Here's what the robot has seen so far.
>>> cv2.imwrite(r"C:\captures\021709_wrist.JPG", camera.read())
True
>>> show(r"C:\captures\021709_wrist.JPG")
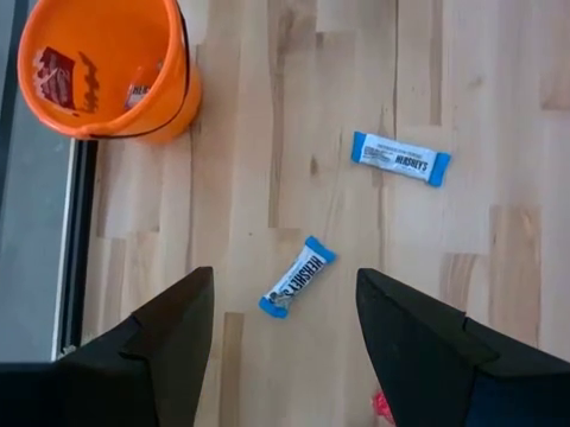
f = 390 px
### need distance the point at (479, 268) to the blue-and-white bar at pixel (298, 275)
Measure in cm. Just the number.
17

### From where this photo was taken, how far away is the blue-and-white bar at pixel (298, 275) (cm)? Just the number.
40

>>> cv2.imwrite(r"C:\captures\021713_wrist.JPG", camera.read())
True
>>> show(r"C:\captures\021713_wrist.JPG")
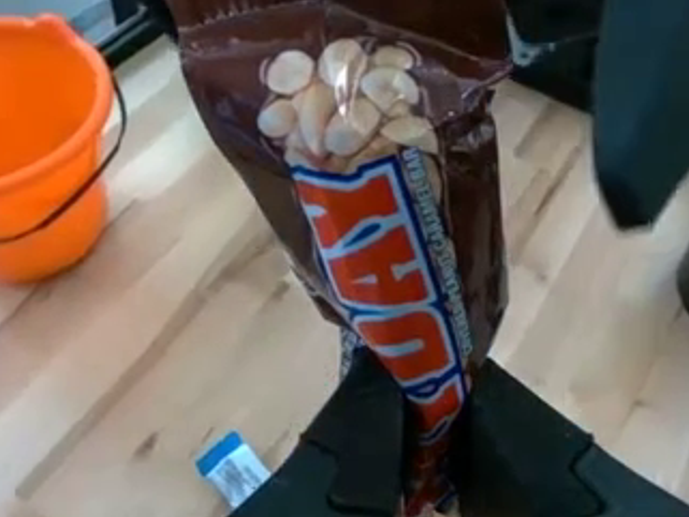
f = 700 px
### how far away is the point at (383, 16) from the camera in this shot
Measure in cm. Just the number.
7

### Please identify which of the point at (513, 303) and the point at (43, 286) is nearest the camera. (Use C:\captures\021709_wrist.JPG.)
point at (513, 303)

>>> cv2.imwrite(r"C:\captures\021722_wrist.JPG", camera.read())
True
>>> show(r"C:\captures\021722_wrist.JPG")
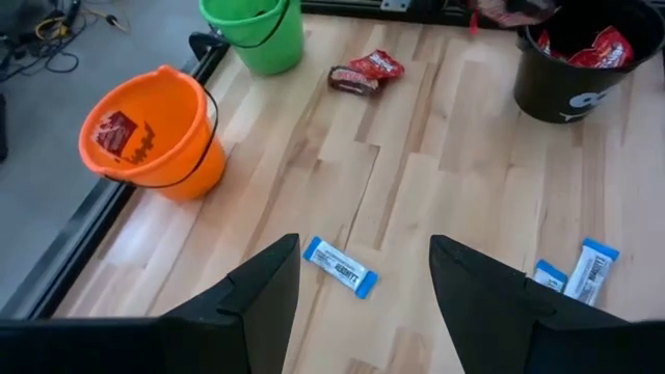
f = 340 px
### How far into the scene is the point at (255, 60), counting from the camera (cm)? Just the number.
57

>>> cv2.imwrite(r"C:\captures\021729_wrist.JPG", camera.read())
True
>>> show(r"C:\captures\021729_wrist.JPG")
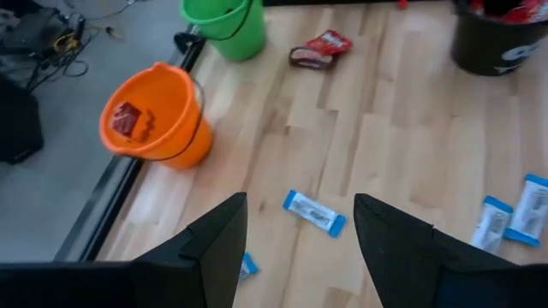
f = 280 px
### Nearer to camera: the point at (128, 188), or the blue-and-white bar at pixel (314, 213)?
blue-and-white bar at pixel (314, 213)

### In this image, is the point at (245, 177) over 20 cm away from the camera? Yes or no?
yes

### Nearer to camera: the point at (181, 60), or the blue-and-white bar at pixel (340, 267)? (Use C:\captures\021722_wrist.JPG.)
blue-and-white bar at pixel (340, 267)

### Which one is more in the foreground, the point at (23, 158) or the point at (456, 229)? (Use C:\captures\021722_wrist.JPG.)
point at (456, 229)

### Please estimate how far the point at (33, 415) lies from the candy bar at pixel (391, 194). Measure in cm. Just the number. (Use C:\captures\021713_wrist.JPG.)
45

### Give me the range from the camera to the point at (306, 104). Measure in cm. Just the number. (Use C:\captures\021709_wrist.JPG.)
43

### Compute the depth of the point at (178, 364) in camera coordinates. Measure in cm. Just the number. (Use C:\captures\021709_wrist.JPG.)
7

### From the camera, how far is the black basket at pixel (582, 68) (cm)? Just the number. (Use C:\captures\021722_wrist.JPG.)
38

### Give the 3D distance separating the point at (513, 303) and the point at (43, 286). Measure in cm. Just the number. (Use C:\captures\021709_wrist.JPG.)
156

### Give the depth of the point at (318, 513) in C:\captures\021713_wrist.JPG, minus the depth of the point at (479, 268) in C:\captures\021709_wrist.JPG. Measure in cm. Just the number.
-32

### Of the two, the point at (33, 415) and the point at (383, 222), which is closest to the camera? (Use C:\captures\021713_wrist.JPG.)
point at (383, 222)

